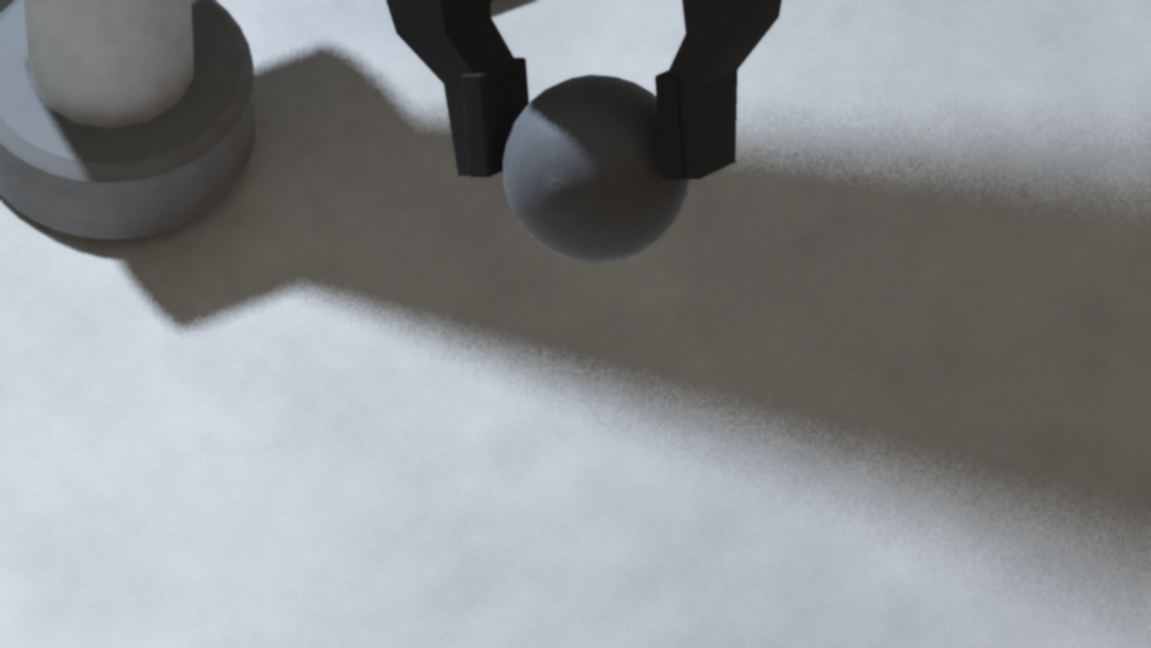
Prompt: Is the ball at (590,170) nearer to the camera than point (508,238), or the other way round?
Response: the ball at (590,170)

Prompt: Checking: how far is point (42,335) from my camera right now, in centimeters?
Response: about 150 centimetres

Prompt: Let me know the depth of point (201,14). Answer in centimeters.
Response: about 153 centimetres

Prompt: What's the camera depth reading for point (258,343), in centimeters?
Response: about 150 centimetres

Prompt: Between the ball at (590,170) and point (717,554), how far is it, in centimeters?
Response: about 35 centimetres

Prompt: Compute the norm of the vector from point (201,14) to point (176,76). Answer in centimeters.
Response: about 4 centimetres

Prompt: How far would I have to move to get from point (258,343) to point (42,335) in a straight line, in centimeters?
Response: about 6 centimetres

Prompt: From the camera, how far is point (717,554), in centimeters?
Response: about 146 centimetres

